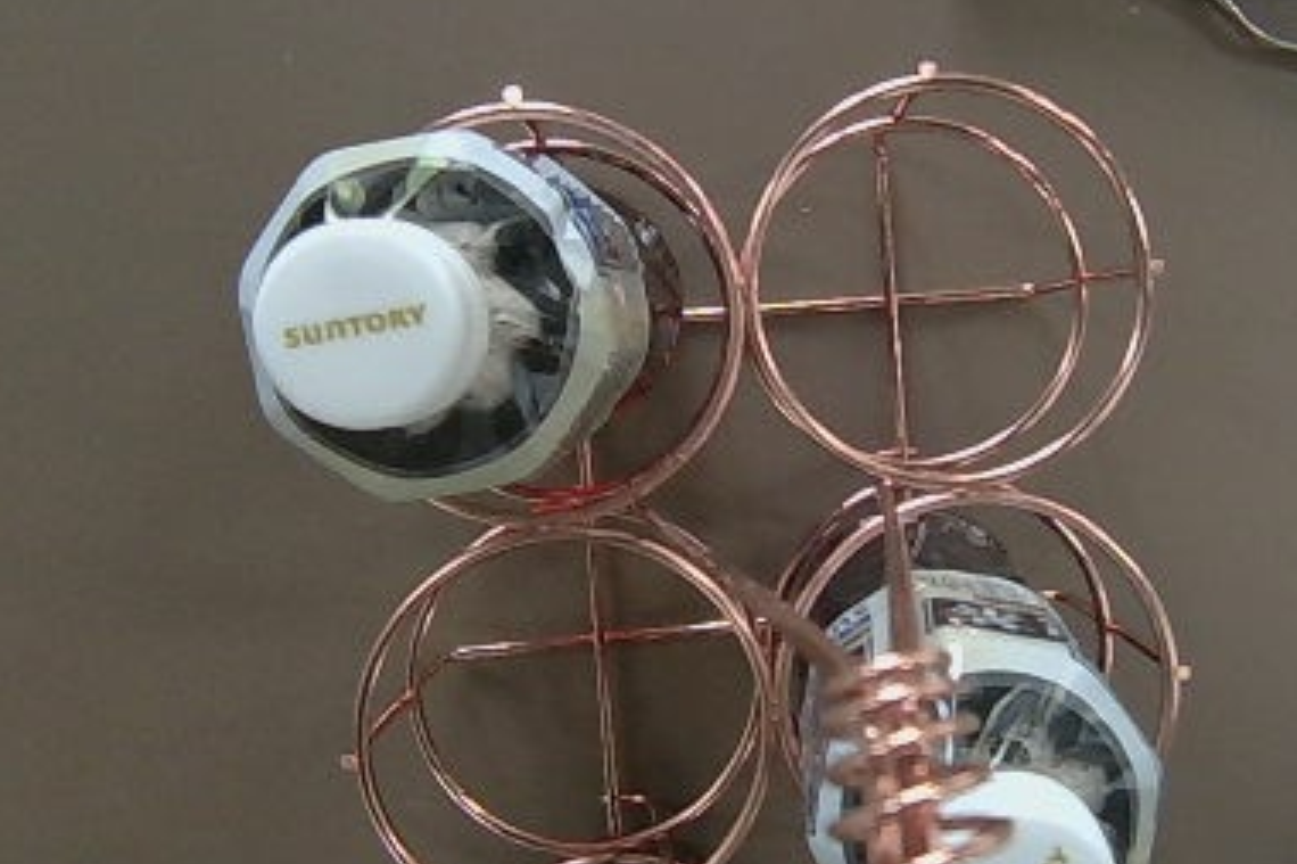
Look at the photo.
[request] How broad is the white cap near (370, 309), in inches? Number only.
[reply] 1.3
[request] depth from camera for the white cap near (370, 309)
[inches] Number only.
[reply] 8.9
